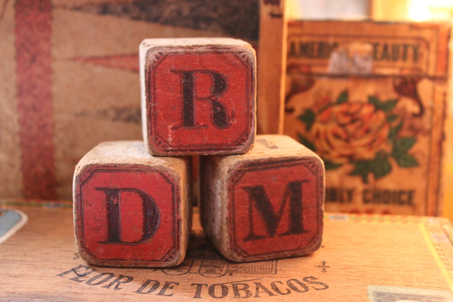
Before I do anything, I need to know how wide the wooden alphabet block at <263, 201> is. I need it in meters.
0.045 m

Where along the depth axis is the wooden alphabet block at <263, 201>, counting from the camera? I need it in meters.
0.289 m

